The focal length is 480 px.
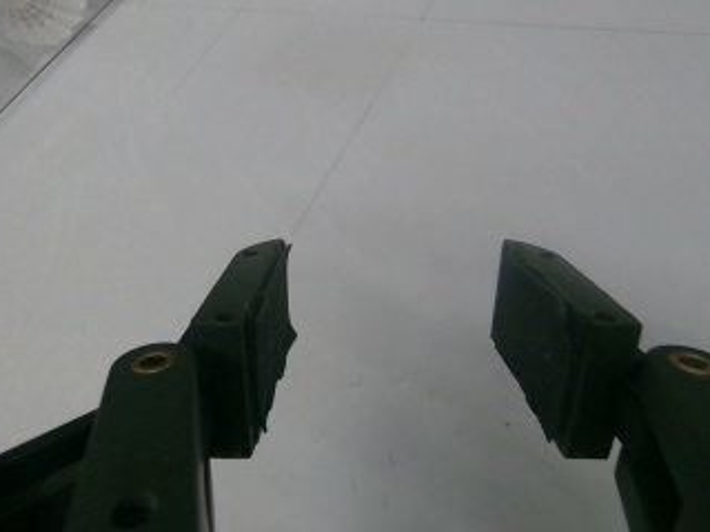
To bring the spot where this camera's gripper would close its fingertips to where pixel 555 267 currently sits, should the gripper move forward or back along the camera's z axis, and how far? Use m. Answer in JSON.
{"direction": "back", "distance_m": 0.023}

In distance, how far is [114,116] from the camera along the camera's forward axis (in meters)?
0.271

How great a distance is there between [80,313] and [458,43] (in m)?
0.209

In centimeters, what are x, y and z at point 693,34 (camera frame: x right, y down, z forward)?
(13.7, -9.4, 19.3)

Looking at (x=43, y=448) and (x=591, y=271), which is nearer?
(x=43, y=448)

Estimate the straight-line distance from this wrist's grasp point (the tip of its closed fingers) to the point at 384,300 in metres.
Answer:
0.057

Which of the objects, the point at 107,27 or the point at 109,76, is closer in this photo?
the point at 109,76

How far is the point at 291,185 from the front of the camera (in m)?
0.208

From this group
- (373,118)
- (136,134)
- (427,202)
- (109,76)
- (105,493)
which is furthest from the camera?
(109,76)

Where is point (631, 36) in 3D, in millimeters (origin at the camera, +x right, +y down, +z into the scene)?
(116, -97, 201)

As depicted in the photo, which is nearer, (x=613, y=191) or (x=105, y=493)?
(x=105, y=493)

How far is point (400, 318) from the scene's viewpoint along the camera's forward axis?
164mm

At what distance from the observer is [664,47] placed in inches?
7.62

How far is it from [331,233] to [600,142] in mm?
106

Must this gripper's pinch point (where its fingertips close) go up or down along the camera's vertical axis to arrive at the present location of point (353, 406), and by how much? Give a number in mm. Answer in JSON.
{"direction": "down", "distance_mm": 38}

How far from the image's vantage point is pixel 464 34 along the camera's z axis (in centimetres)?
22.9

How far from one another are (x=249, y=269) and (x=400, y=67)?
0.567ft

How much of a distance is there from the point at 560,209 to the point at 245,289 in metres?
0.127

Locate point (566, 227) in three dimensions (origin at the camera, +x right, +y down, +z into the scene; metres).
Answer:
(0.072, -0.013, 0.165)

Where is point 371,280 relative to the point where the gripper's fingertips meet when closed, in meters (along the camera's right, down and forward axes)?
(-0.003, -0.001, 0.062)

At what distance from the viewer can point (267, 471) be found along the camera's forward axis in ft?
0.491

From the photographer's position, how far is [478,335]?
154 mm

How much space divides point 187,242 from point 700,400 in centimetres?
18.9

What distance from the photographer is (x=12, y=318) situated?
0.212 metres

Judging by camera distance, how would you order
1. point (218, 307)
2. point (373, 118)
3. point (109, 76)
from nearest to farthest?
point (218, 307), point (373, 118), point (109, 76)

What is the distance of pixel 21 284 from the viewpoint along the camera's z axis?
221 millimetres

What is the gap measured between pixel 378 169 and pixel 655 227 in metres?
0.102
